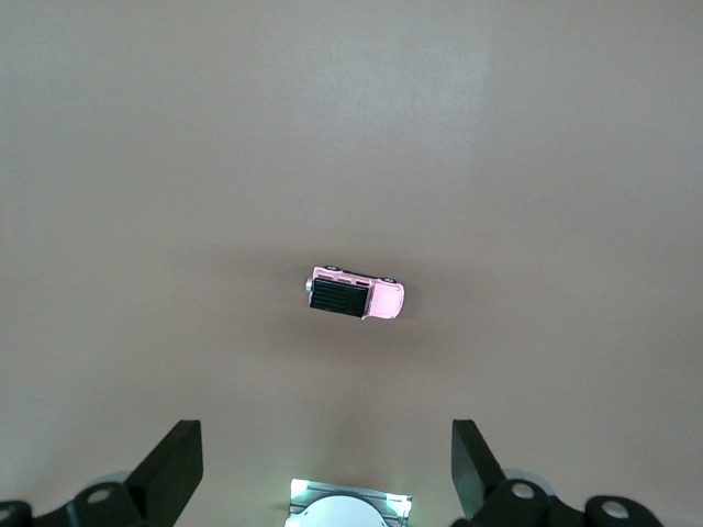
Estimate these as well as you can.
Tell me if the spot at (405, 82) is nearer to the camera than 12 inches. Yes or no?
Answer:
No
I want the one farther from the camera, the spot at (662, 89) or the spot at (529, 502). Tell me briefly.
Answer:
The spot at (662, 89) is the farther one.
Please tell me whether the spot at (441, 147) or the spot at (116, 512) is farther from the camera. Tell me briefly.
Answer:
That's the spot at (441, 147).
